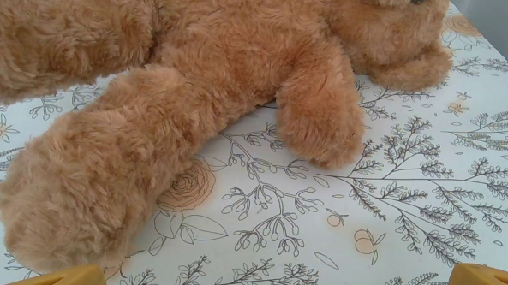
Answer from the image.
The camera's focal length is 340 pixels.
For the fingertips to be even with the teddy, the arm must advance 12 cm.
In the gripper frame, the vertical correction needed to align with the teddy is 5 cm up.
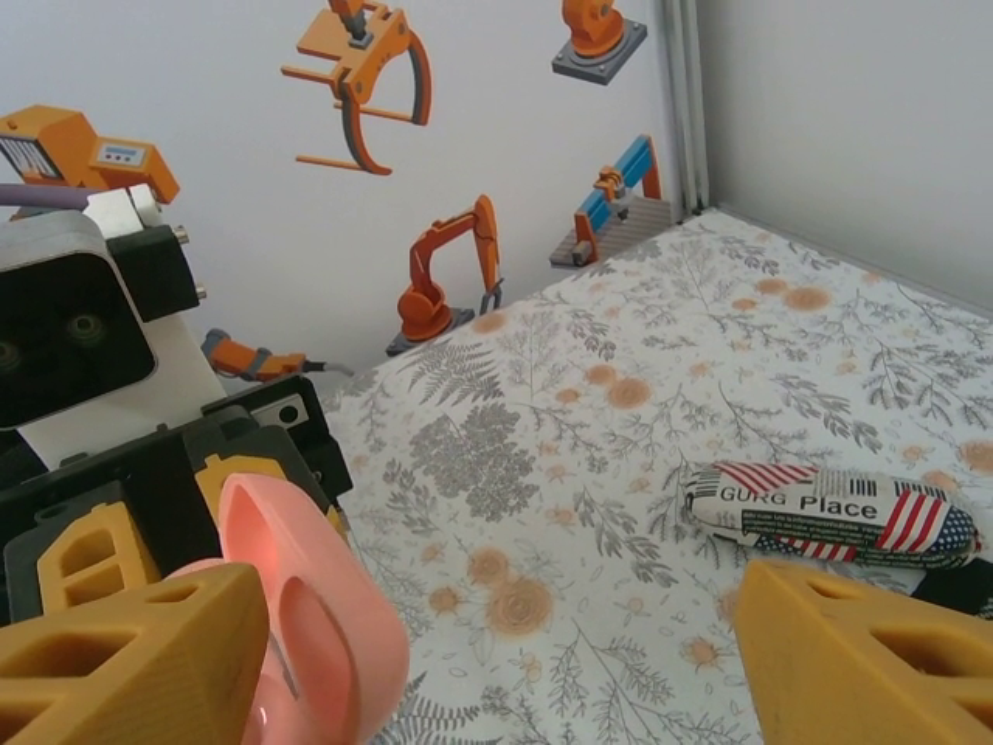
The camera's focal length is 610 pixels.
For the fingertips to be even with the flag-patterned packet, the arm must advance 23 cm.
